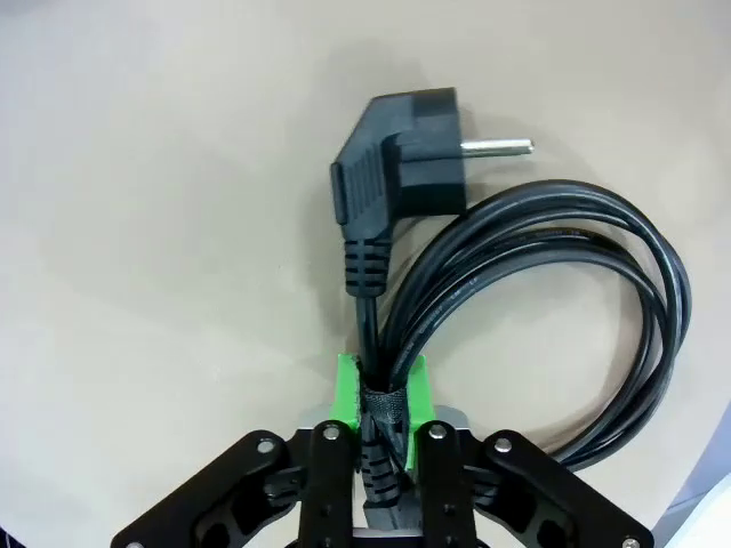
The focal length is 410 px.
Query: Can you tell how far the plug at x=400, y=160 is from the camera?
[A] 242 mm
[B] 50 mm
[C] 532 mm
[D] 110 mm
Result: [D]
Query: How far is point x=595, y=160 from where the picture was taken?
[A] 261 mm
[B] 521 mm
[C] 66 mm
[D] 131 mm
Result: [D]
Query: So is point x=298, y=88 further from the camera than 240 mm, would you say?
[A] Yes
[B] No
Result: [B]
